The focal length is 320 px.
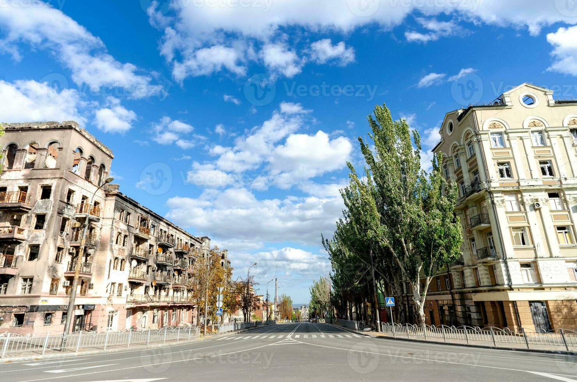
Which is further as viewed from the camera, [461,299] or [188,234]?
[188,234]

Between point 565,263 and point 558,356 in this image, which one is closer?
point 558,356

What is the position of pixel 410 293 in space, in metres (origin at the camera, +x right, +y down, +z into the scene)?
(16.18, 13.59, 42.44)

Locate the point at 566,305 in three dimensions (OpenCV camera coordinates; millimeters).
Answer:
(20989, 8663, 24109)

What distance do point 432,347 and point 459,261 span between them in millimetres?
16011

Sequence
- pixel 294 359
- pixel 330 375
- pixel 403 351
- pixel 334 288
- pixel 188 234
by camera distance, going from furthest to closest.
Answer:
pixel 334 288 > pixel 188 234 > pixel 403 351 > pixel 294 359 > pixel 330 375

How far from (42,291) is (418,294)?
3157cm

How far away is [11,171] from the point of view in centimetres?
2953

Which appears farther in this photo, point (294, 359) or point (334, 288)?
point (334, 288)

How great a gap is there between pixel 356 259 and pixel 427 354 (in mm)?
25022

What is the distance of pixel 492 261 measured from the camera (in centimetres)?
2669

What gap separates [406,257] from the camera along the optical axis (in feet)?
93.3

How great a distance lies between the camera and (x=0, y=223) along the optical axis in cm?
2783

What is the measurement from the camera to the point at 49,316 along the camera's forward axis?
26812 mm

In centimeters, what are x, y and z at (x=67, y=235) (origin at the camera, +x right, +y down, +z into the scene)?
(-2036, 408, 2945)

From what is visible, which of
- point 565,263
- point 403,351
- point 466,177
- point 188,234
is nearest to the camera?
point 403,351

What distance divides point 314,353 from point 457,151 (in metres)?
25.4

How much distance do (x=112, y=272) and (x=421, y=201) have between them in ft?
105

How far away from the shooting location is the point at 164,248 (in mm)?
46719

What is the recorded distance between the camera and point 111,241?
1344 inches

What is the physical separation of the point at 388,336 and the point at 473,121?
68.1ft

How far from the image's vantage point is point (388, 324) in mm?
29266

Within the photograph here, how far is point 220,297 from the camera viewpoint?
1288 inches
